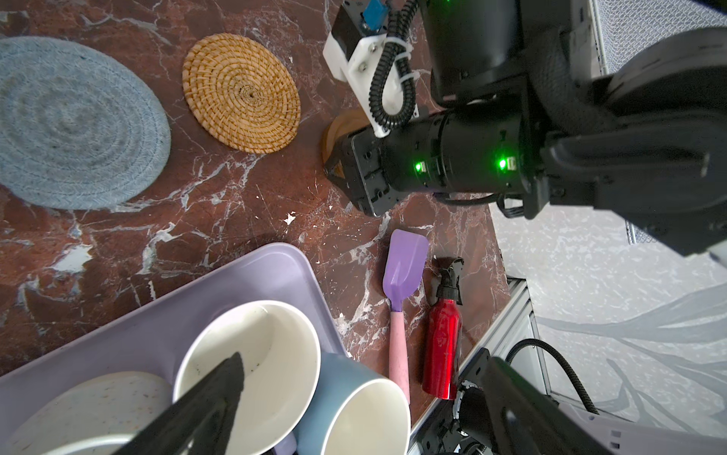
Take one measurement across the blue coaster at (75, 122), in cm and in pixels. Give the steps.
Physical size: about 10.9 cm
Edge pixels: (85, 46), (85, 209)
Size in the image = 209 - 46 = 163 px
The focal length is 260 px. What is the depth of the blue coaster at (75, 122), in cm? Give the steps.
Depth = focal length * physical size / size in the image = 260 * 10.9 / 163 = 17.4 cm
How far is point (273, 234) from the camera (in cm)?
25.9
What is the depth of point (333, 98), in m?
0.313
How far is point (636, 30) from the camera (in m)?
0.353
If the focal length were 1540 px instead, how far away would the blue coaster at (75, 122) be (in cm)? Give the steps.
Depth = focal length * physical size / size in the image = 1540 * 10.9 / 163 = 103.0 cm
